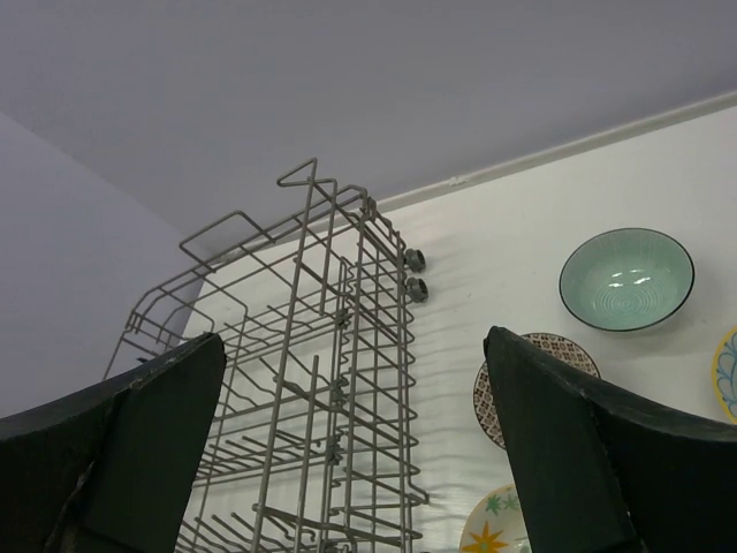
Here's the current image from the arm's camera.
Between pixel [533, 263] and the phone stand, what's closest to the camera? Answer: no phone stand visible
How far from the camera would you say pixel [354, 133] is (inches)? Answer: 26.7
Compute the norm of the vector from the teal bowl at [628, 280] to pixel [583, 283]. (in inches) Answer: 1.6
